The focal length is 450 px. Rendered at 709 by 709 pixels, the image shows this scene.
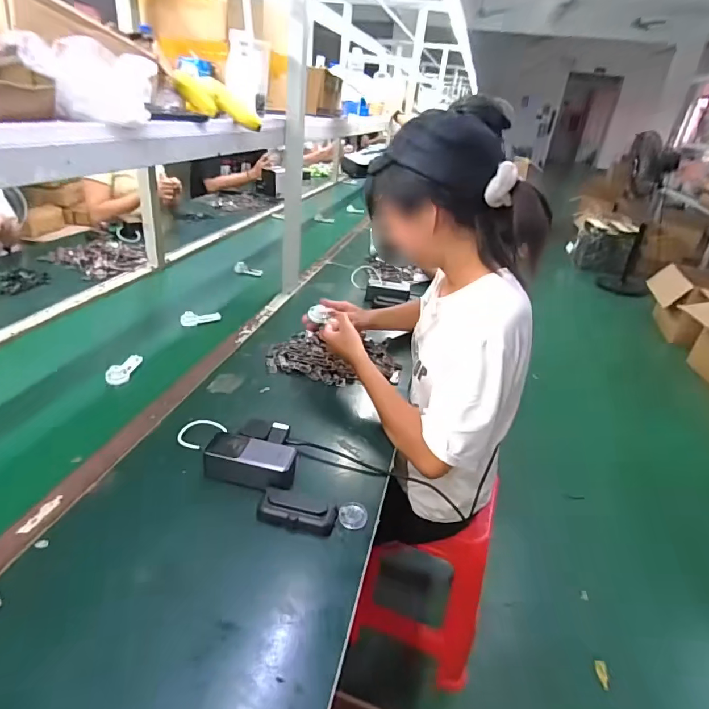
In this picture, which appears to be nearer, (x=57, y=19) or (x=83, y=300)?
(x=57, y=19)

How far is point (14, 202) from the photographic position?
5.142 ft

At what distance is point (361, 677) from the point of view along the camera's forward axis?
3.684ft

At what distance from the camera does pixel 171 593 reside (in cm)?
51.1

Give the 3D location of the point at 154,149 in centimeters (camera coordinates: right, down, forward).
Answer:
(-30.6, -31.3, 68.9)

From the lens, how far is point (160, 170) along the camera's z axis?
193.2cm

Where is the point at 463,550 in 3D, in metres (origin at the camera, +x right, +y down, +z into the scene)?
(0.244, 0.440, 1.010)

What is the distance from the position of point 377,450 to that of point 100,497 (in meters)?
0.414

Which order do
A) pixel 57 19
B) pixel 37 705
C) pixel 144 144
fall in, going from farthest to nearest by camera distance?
pixel 144 144
pixel 57 19
pixel 37 705

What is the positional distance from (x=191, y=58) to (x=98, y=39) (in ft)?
1.889

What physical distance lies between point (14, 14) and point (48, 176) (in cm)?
18.0

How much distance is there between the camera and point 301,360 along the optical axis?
3.133 feet

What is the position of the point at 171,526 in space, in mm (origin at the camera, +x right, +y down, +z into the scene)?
(-240, 226, 592)

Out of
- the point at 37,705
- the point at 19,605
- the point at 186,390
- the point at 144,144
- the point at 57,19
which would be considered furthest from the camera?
the point at 186,390

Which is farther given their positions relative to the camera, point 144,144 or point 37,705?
point 144,144

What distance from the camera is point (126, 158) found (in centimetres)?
64.1

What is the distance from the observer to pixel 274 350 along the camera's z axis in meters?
0.982

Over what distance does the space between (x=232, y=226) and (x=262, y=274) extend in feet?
1.725

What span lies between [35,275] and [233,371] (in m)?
0.693

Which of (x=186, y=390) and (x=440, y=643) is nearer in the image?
(x=186, y=390)

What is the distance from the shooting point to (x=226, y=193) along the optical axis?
2206mm

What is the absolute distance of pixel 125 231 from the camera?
1.575m

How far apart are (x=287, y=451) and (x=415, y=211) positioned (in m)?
0.437
